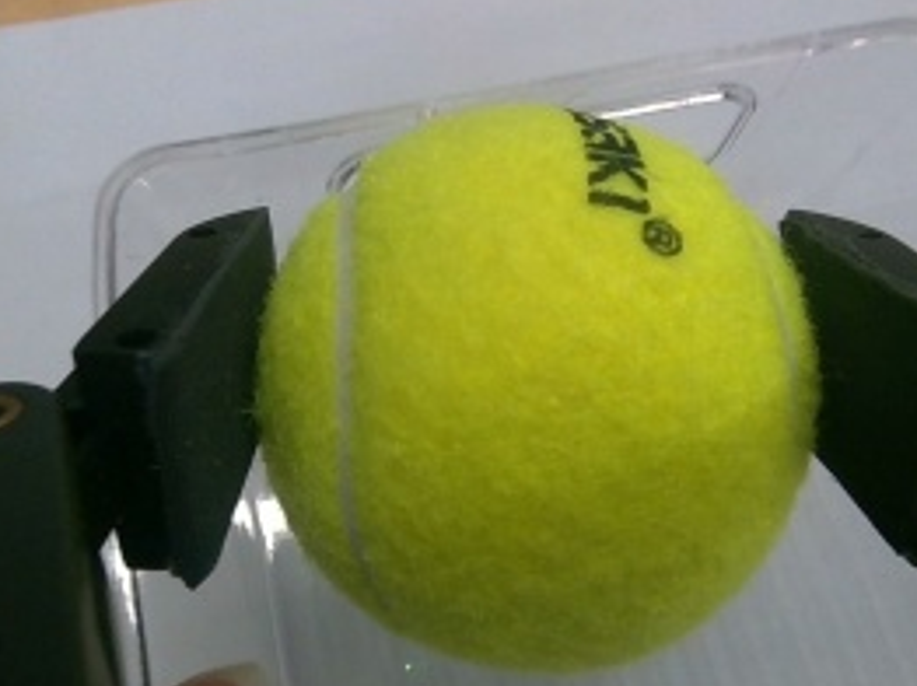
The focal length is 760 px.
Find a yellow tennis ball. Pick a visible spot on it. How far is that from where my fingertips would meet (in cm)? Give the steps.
Where the fingertips would meet: pixel (509, 296), depth ≈ 10.8 cm
Yellow tennis ball: pixel (530, 383), depth ≈ 7.5 cm
Forward = object depth - fingertip depth = 7.5 - 10.8 = -3.3 cm
Right of the fingertips ≈ 0.1 cm
Down from the fingertips ≈ 1.0 cm
Straight-line distance = √(forward² + right² + down²) = √((-3.3)² + 0.1² + 1.0²) = 3.4 cm
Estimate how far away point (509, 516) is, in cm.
7.7
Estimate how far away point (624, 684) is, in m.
0.16
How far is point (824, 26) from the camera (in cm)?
23.6
